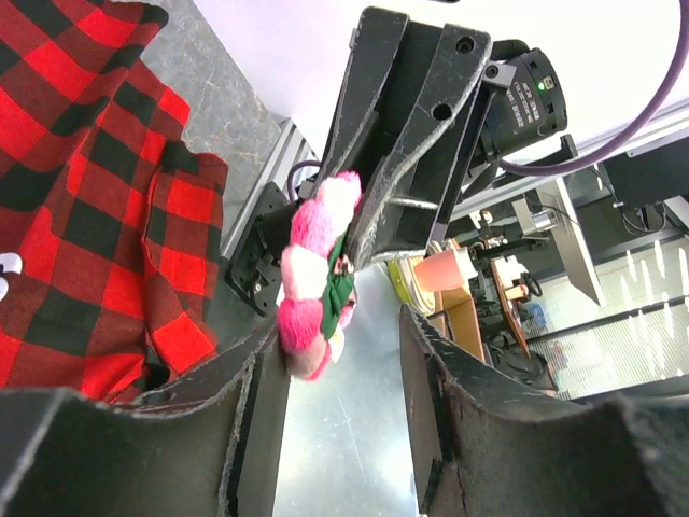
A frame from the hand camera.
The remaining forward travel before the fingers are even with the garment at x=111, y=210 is 6.3 inches.
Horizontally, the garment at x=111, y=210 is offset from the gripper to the left.
